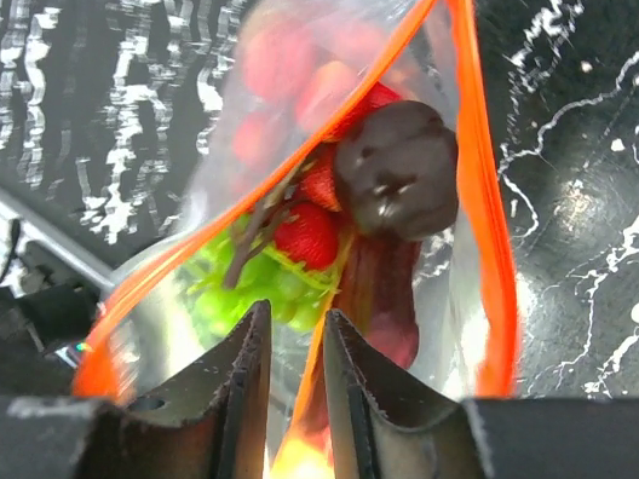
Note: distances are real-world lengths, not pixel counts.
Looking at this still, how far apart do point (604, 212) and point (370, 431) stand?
27.4cm

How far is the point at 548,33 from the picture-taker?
285mm

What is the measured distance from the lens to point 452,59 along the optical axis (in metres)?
0.28

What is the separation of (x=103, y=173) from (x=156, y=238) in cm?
8.7

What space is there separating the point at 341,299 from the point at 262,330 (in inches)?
4.11

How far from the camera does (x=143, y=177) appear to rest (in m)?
0.43

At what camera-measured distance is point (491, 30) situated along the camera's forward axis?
11.70 inches

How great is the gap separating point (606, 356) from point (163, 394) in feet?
1.00

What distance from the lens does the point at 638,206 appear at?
0.920 feet

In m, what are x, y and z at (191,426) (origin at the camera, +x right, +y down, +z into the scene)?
(-0.016, 0.023, 0.056)

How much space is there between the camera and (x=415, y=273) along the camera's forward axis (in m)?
0.34

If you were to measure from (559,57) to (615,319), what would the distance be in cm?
16.1

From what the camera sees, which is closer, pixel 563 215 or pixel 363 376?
pixel 363 376

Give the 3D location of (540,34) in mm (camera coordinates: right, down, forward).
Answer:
(130, -121, 287)

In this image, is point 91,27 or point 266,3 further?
point 91,27

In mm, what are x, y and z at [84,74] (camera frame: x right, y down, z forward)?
(-224, -157, 444)

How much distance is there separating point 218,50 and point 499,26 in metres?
0.21

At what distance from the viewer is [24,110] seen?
1.601ft

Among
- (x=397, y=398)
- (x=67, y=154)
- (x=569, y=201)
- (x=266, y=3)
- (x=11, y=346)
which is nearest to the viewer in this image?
(x=397, y=398)

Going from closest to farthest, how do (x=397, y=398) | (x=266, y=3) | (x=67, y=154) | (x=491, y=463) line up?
(x=491, y=463) → (x=397, y=398) → (x=266, y=3) → (x=67, y=154)

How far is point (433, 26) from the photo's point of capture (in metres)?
0.28

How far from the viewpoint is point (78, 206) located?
47.8 cm

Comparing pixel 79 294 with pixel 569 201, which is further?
pixel 79 294
